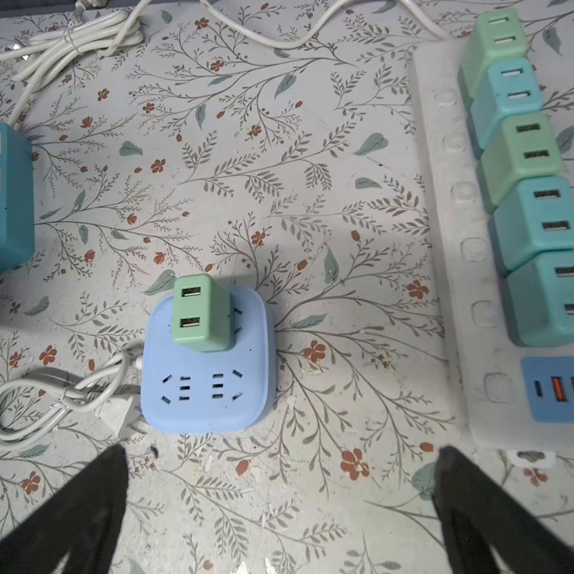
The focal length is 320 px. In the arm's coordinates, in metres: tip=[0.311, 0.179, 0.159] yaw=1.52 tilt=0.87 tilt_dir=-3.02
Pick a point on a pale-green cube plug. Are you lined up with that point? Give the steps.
Pale-green cube plug: at (194, 309)
Where the gripper would land, going straight down: (320, 436)
Offset right in the picture ≈ -0.067 m
Offset up in the picture ≈ 0.070 m
Picture right, in the arm's axes = (cos(yaw), sin(yaw)) = (cos(1.52), sin(1.52)) = (0.051, 0.999)
Picture up, in the arm's axes = (-sin(yaw), cos(yaw)) = (-0.999, 0.051)
Move = offset right * picture right + offset up * picture up = -0.067 * (0.051, 0.999) + 0.070 * (-0.999, 0.051) = (-0.073, -0.063) m
Goal = tip + move = (0.311, 0.179) + (-0.073, -0.063) = (0.238, 0.116) m
Length of the move = sqrt((-0.073)^2 + (-0.063)^2) = 0.096 m
Lined up (within 0.02 m)? 0.096 >= 0.02, so no
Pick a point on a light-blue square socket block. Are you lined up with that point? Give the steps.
Light-blue square socket block: at (206, 398)
Where the gripper would land, going straight down: (320, 436)
Offset right in the picture ≈ -0.075 m
Offset up in the picture ≈ 0.024 m
Picture right, in the arm's axes = (cos(yaw), sin(yaw)) = (cos(1.52), sin(1.52)) = (0.051, 0.999)
Picture up, in the arm's axes = (-sin(yaw), cos(yaw)) = (-0.999, 0.051)
Move = offset right * picture right + offset up * picture up = -0.075 * (0.051, 0.999) + 0.024 * (-0.999, 0.051) = (-0.028, -0.074) m
Goal = tip + move = (0.311, 0.179) + (-0.028, -0.074) = (0.283, 0.105) m
Length of the move = sqrt((-0.028)^2 + (-0.074)^2) = 0.079 m
Lined up (within 0.02 m)? 0.079 >= 0.02, so no
